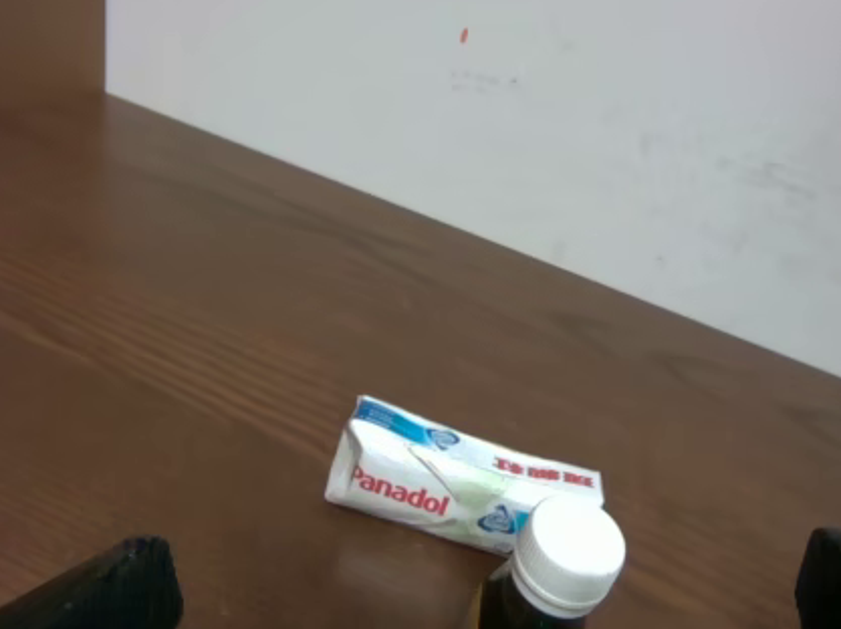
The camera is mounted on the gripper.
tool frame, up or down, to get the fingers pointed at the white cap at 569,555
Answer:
Down.
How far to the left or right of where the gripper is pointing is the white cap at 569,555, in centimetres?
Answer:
2.8 centimetres right.
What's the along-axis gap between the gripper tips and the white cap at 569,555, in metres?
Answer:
0.066 metres.
